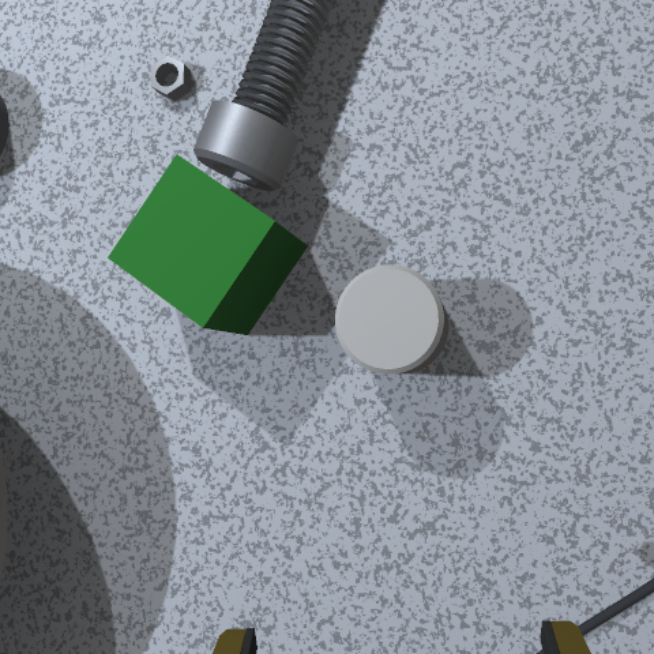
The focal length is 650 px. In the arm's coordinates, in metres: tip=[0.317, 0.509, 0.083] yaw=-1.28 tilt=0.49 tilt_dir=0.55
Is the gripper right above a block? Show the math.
Block: pixel (207, 250)
Going straight down, the gripper lands at: (435, 508)
Gap right in the image ≈ -0.062 m
Gap up in the image ≈ 0.084 m
Image right, in the arm's axes = (cos(yaw), sin(yaw)) = (cos(-1.28), sin(-1.28)) = (0.287, -0.958)
Image up, in the arm's axes = (-sin(yaw), cos(yaw)) = (0.958, 0.287)
Move = gap right * image right + gap up * image up = -0.062 * (0.287, -0.958) + 0.084 * (0.958, 0.287) = (0.063, 0.084) m
Target = tip + move = (0.317, 0.509) + (0.063, 0.084) = (0.380, 0.593) m
Distance to move = sqrt(0.063^2 + 0.084^2) = 0.105 m
Lined up (within 0.02 m)? 0.105 >= 0.02, so no
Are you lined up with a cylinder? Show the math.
Cylinder: pixel (391, 320)
Going straight down, the gripper lands at: (435, 508)
Gap right in the image ≈ -0.008 m
Gap up in the image ≈ 0.060 m
Image right, in the arm's axes = (cos(yaw), sin(yaw)) = (cos(-1.28), sin(-1.28)) = (0.287, -0.958)
Image up, in the arm's axes = (-sin(yaw), cos(yaw)) = (0.958, 0.287)
Move = gap right * image right + gap up * image up = -0.008 * (0.287, -0.958) + 0.060 * (0.958, 0.287) = (0.055, 0.025) m
Target = tip + move = (0.317, 0.509) + (0.055, 0.025) = (0.372, 0.534) m
Distance to move = sqrt(0.055^2 + 0.025^2) = 0.060 m
Lined up (within 0.02 m)? 0.060 >= 0.02, so no
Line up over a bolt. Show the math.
Bolt: pixel (265, 98)
Going straight down, the gripper lands at: (435, 508)
Gap right in the image ≈ -0.048 m
Gap up in the image ≈ 0.136 m
Image right, in the arm's axes = (cos(yaw), sin(yaw)) = (cos(-1.28), sin(-1.28)) = (0.287, -0.958)
Image up, in the arm's axes = (-sin(yaw), cos(yaw)) = (0.958, 0.287)
Move = gap right * image right + gap up * image up = -0.048 * (0.287, -0.958) + 0.136 * (0.958, 0.287) = (0.117, 0.085) m
Target = tip + move = (0.317, 0.509) + (0.117, 0.085) = (0.434, 0.594) m
Distance to move = sqrt(0.117^2 + 0.085^2) = 0.145 m
Lined up before moving (within 0.02 m)? 0.145 >= 0.02, so no
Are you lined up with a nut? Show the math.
Nut: pixel (164, 71)
Going straight down, the gripper lands at: (435, 508)
Gap right in the image ≈ -0.093 m
Gap up in the image ≈ 0.159 m
Image right, in the arm's axes = (cos(yaw), sin(yaw)) = (cos(-1.28), sin(-1.28)) = (0.287, -0.958)
Image up, in the arm's axes = (-sin(yaw), cos(yaw)) = (0.958, 0.287)
Move = gap right * image right + gap up * image up = -0.093 * (0.287, -0.958) + 0.159 * (0.958, 0.287) = (0.126, 0.135) m
Target = tip + move = (0.317, 0.509) + (0.126, 0.135) = (0.443, 0.644) m
Distance to move = sqrt(0.126^2 + 0.135^2) = 0.185 m
Lined up (within 0.02 m)? 0.185 >= 0.02, so no
